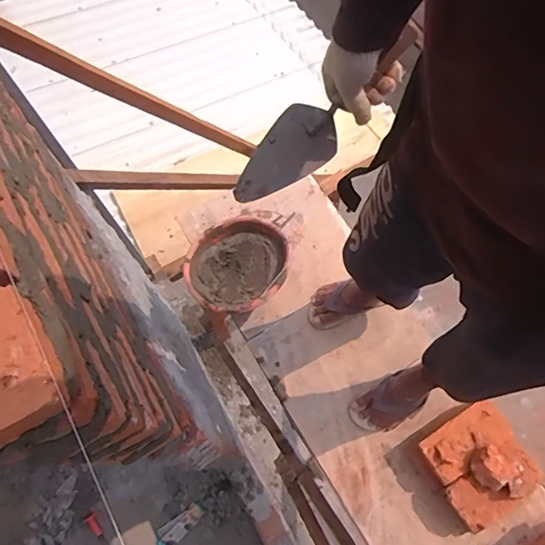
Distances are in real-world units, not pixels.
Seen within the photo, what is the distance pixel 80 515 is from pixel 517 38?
2423 millimetres

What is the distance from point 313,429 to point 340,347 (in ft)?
0.691

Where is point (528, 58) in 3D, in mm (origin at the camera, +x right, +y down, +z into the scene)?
(130, -109, 243)

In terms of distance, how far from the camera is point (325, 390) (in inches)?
46.34

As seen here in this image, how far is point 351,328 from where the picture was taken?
121.6 cm

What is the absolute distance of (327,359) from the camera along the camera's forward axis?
120.3 cm

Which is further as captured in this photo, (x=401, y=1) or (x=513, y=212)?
(x=401, y=1)

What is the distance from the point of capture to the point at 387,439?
1129mm

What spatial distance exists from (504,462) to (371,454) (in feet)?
0.942

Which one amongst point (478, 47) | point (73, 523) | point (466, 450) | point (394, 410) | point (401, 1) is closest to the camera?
point (478, 47)

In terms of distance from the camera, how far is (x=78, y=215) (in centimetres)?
101.8

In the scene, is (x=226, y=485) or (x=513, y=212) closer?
(x=513, y=212)

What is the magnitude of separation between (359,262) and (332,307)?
0.471 metres

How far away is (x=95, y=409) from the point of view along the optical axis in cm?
49.7

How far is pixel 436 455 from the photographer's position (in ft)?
3.326

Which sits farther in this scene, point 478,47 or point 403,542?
point 403,542

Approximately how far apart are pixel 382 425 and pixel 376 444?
49mm

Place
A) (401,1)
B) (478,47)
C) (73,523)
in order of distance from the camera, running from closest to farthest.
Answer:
(478,47), (401,1), (73,523)

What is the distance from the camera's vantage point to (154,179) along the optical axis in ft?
5.462

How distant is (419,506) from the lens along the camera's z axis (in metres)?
1.078

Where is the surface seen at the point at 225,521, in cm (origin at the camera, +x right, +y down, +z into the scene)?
(-20.6, 109.5, 211.3)

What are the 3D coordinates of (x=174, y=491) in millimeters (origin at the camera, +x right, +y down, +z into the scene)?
(-437, 977, 2135)

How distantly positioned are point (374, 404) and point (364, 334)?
0.180 m
